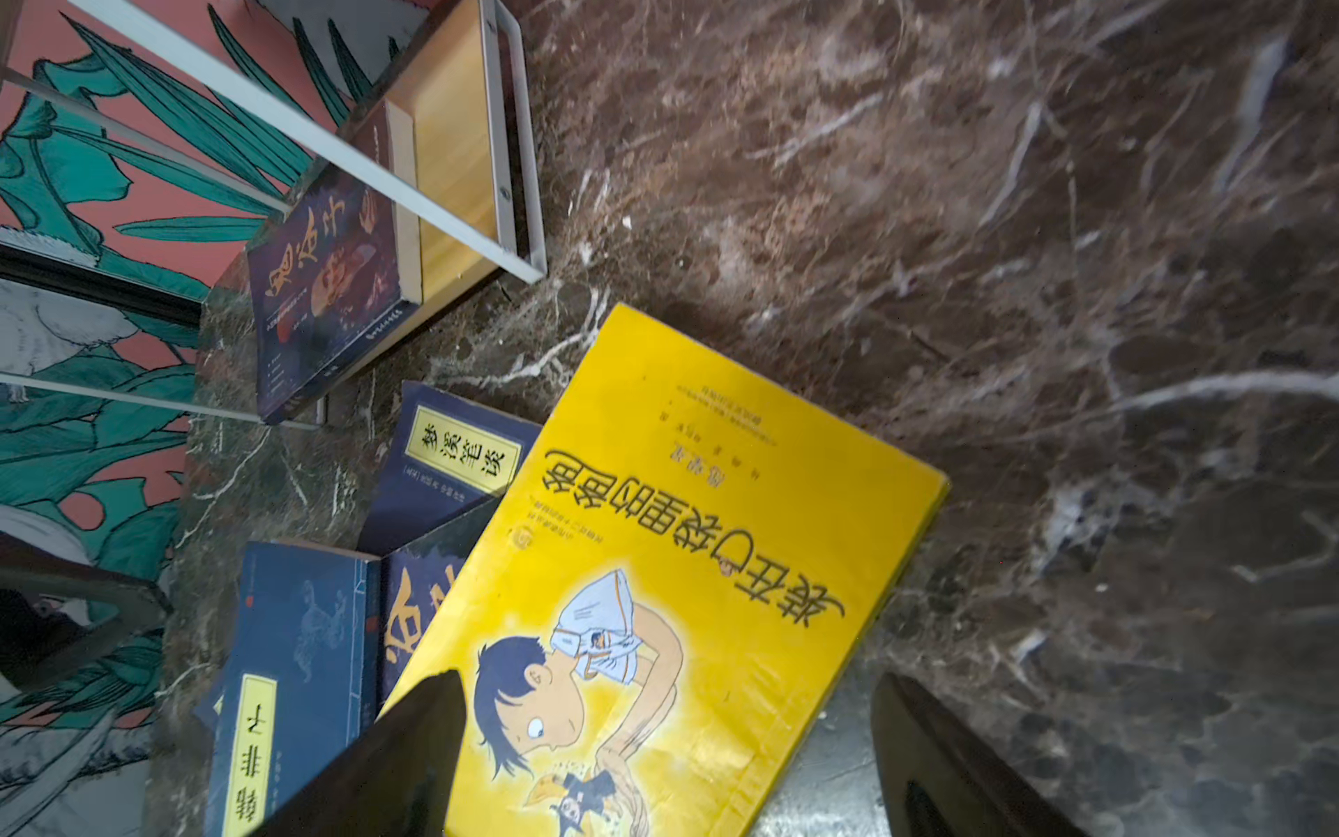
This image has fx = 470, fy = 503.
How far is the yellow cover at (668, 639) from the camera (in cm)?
18.2
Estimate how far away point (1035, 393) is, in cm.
15.2
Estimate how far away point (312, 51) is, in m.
0.459
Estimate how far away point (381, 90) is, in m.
0.463
